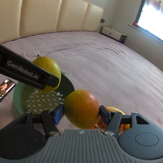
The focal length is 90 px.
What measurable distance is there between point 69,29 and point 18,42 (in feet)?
2.401

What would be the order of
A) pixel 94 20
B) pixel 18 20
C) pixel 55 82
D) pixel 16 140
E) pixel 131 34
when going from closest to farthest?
pixel 16 140 → pixel 55 82 → pixel 18 20 → pixel 94 20 → pixel 131 34

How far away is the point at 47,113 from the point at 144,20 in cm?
260.0

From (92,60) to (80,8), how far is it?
3.107 ft

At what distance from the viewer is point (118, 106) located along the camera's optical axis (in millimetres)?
383

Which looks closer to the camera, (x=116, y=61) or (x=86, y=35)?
(x=116, y=61)

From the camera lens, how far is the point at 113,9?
1634mm

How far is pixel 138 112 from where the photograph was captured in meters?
0.376

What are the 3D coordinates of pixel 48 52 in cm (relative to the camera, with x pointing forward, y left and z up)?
(59.8, 22.5, 19.5)

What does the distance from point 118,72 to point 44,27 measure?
912mm

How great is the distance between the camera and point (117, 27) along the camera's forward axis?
6.235 feet

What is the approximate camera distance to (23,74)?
0.226 feet

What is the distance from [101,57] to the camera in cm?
73.3

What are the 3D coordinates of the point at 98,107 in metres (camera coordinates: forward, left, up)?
(0.128, -0.024, -0.037)

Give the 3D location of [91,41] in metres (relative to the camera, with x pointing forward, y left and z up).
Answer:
(1.036, -0.122, 0.476)

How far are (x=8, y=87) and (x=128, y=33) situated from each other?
7.713 feet

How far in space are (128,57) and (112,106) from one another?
31.28 inches

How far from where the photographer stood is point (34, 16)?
69.7cm

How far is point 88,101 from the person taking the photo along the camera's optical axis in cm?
12.4

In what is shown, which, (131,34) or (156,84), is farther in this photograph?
(131,34)

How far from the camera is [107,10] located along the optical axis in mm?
1559

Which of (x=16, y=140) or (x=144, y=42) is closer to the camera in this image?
(x=16, y=140)

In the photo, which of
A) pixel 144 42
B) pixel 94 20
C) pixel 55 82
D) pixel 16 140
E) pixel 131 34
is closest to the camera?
pixel 16 140
